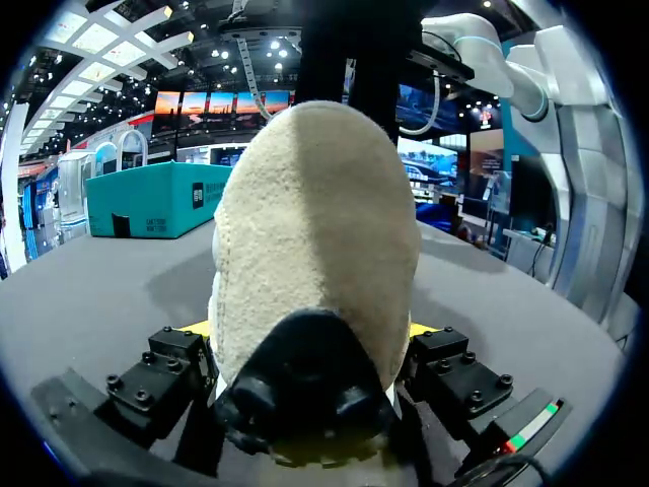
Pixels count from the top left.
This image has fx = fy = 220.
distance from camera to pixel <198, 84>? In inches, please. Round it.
145

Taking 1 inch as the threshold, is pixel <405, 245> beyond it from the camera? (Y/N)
Y.

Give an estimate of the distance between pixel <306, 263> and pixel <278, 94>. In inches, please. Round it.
222

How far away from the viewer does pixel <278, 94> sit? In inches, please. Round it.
169

